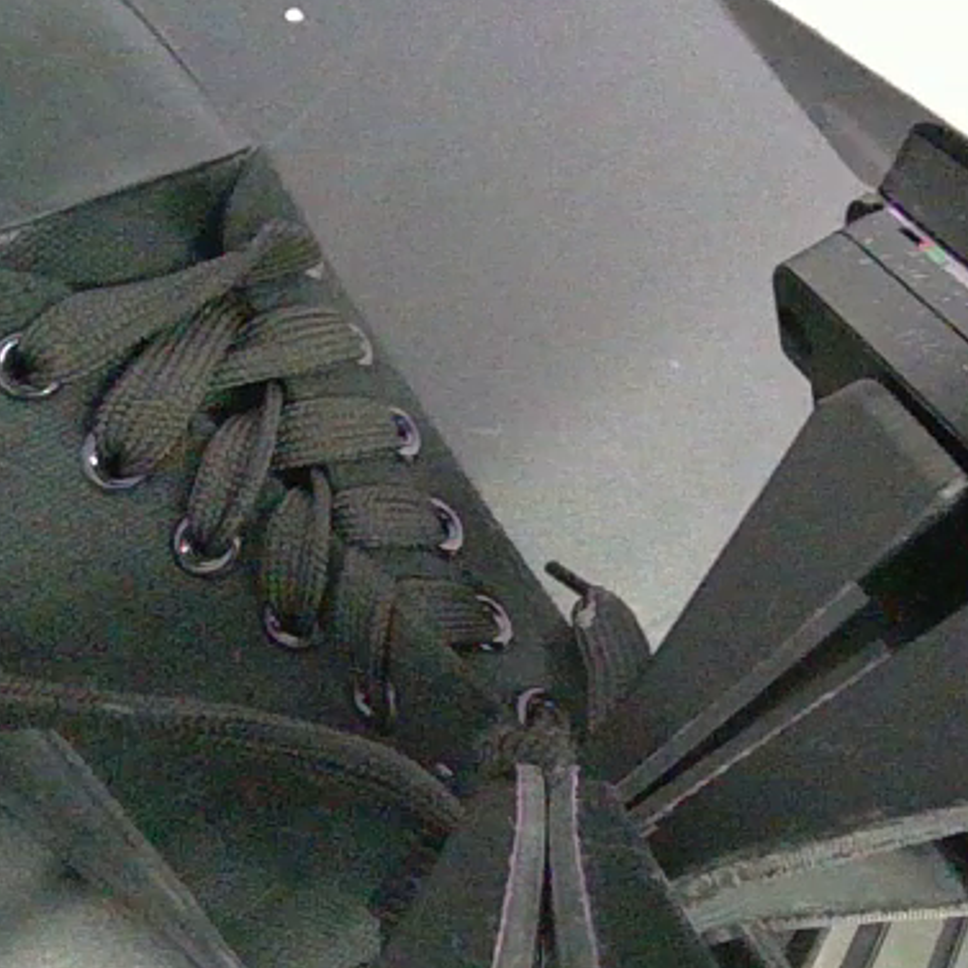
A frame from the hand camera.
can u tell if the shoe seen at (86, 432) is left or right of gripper left
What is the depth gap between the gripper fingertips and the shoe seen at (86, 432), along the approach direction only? around 51 mm
